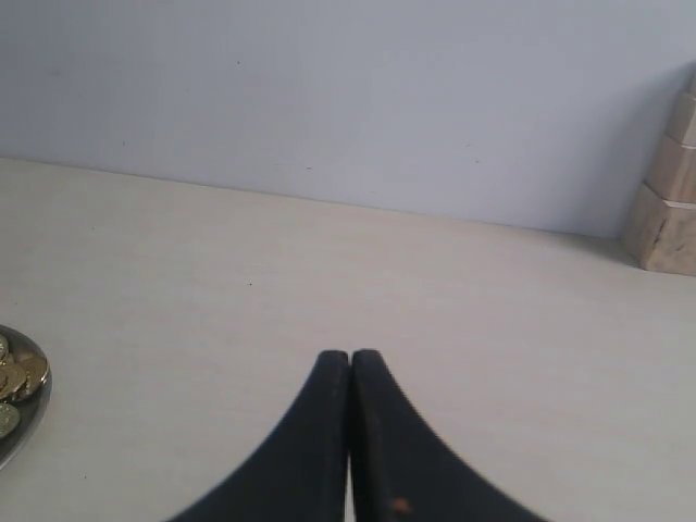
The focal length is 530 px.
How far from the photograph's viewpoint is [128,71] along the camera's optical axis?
2.193 feet

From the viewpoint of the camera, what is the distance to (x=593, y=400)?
1.355 feet

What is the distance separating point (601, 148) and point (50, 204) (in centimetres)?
63.5

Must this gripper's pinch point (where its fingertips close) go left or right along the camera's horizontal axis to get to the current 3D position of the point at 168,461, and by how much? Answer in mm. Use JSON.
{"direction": "left", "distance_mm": 110}

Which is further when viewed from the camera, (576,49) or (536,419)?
(576,49)

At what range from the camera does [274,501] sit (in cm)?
6.4

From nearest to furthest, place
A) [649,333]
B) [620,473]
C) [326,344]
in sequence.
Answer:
[620,473]
[326,344]
[649,333]

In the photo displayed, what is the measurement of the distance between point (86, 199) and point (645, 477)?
0.611 m

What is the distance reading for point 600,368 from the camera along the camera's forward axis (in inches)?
17.66

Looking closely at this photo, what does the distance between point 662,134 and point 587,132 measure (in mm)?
80

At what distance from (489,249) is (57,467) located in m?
0.467

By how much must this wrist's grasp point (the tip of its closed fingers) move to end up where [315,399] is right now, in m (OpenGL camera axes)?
(-0.007, 0.006, 0.028)

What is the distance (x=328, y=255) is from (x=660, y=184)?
377mm

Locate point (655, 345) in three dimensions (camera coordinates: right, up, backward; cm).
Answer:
(27.7, -9.6, -48.6)

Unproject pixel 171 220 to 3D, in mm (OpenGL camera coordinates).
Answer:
(-198, 21, -610)

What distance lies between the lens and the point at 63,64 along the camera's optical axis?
67.8 centimetres

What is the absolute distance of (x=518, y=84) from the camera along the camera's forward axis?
60.3 cm

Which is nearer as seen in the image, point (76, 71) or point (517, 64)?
point (517, 64)

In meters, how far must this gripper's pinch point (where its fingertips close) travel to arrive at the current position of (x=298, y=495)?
0.055

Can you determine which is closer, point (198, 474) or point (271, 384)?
point (198, 474)

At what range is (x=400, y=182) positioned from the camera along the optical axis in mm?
677

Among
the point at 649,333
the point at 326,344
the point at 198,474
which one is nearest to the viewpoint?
the point at 198,474

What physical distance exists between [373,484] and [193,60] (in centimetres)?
65.7

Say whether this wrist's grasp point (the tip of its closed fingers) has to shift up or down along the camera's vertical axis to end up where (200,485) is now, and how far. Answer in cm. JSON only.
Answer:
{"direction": "down", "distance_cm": 11.1}

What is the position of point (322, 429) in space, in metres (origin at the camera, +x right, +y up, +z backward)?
(-0.004, -0.030, -0.084)

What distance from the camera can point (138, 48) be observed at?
0.653m

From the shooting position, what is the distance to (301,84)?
641mm
